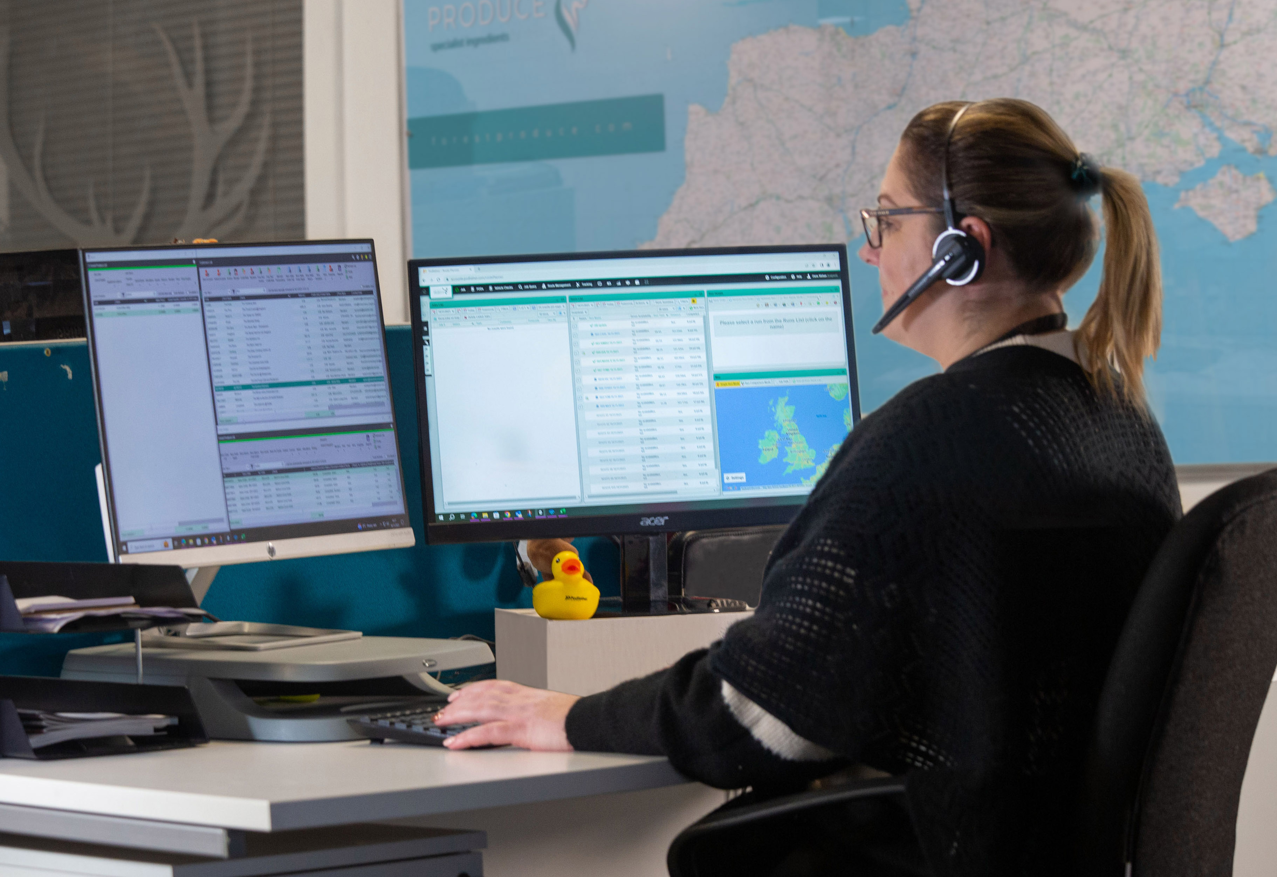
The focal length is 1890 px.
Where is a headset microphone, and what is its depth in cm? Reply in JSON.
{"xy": [944, 252], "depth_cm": 185.6}
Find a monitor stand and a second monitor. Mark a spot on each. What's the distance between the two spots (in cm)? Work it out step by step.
Monitor stand: pixel (653, 583), depth ≈ 226.7 cm
Second monitor: pixel (631, 387), depth ≈ 222.0 cm
Offset in the image plane ≈ 23.6 cm
Depth offset = 226.7 - 222.0 = 4.7 cm
Straight-line distance = √(offset in the image plane² + depth offset²) = √(23.6² + 4.7²) = 24.1 cm
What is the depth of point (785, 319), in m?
2.257
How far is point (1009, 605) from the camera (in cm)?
166.7
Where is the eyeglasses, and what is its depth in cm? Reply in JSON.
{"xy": [883, 212], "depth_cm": 196.4}
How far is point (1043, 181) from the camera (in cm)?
185.3
